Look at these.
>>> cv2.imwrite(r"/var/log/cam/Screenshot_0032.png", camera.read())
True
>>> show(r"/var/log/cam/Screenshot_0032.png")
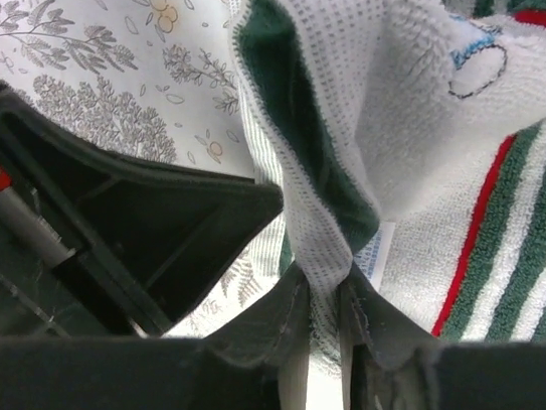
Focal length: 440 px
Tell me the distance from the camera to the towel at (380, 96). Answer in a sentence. I'd say 11.5 cm.
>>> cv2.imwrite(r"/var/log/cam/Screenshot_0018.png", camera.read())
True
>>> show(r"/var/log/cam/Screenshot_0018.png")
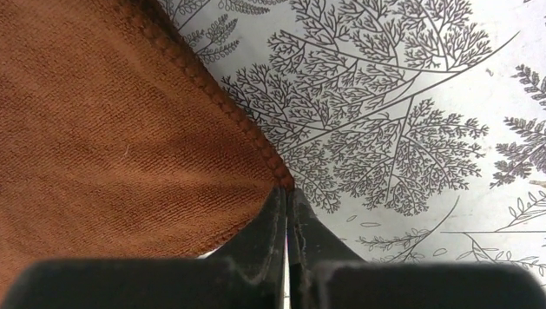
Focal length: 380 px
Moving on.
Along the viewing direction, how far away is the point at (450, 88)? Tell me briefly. 13.6 cm from the camera.
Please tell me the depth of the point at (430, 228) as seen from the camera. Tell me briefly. Around 17.5 cm.
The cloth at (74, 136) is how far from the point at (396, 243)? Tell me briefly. Around 15.8 cm, point to point.
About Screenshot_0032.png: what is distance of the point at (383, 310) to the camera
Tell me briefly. About 9.1 cm.
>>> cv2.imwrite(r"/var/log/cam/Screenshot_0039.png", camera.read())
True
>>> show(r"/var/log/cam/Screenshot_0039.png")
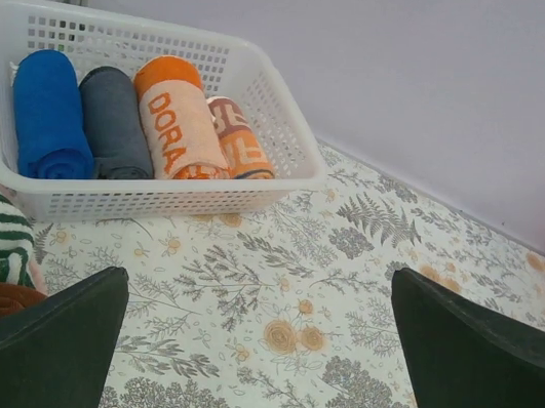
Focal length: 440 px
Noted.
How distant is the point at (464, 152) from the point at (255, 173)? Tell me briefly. Somewhere around 40.7 cm.
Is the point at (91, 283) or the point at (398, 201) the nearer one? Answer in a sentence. The closer one is the point at (91, 283).
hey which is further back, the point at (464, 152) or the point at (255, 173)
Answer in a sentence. The point at (464, 152) is further.
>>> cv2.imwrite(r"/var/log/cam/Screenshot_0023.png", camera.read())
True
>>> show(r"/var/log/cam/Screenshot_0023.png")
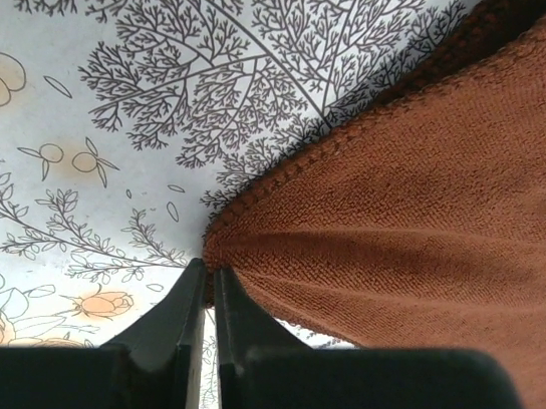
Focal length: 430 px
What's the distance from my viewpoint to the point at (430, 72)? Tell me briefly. Approximately 12.9 cm.
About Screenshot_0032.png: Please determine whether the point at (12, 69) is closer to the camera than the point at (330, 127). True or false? False
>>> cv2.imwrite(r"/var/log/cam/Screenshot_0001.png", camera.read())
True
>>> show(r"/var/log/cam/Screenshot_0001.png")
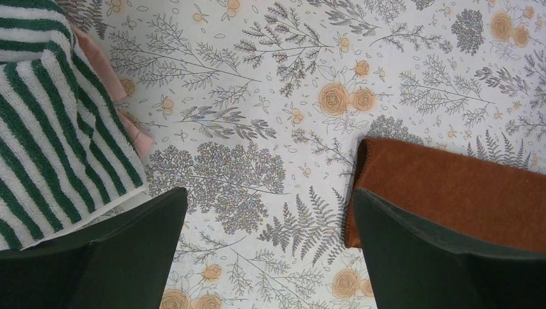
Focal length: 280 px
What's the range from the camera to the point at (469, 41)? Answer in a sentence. It's about 38.6 cm away.
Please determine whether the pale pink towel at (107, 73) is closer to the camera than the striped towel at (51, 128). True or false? False
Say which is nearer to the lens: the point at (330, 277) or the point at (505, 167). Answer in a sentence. The point at (330, 277) is the nearer one.
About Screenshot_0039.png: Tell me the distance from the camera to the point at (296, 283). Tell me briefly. About 53.5 cm.
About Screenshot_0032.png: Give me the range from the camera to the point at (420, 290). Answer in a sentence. It's roughly 17.5 cm from the lens.
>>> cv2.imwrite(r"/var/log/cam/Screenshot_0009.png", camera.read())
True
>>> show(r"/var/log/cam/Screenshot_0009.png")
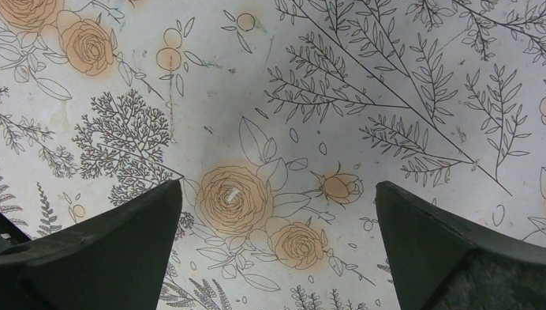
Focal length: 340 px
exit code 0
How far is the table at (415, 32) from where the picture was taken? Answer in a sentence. Its depth is about 14.8 cm.
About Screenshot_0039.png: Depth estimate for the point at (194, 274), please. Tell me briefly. About 48.2 cm.
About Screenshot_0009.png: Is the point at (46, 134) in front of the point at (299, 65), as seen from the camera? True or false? False
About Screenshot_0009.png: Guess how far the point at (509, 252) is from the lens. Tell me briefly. Looks like 7.1 cm.
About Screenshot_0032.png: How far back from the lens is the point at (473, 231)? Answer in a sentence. I'd estimate 15.5 cm.
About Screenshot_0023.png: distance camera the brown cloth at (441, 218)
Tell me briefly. Depth: 16.3 cm.
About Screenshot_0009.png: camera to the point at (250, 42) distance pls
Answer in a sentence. It's 15.9 cm away.
